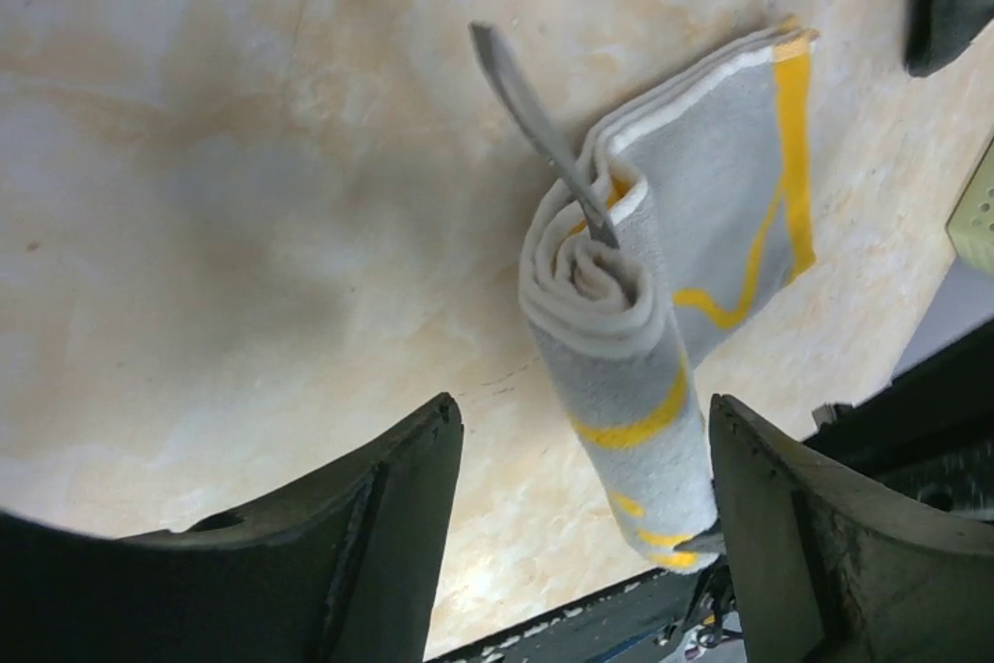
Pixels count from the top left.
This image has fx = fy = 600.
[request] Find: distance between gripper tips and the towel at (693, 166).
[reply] 11.4 cm.
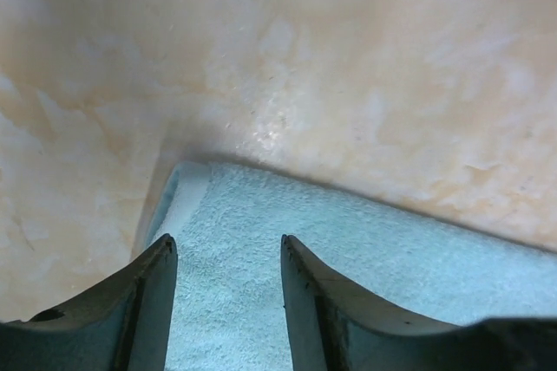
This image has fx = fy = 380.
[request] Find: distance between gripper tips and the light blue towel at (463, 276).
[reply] 20.8 cm.
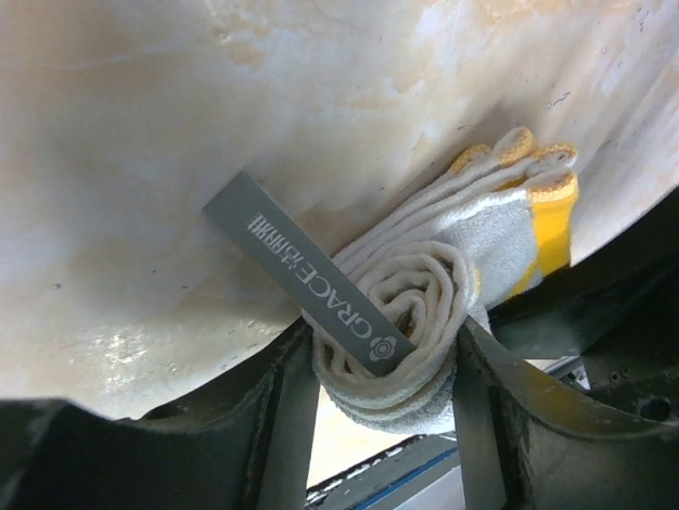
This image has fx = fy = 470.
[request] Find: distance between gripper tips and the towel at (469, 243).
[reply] 3.7 cm.
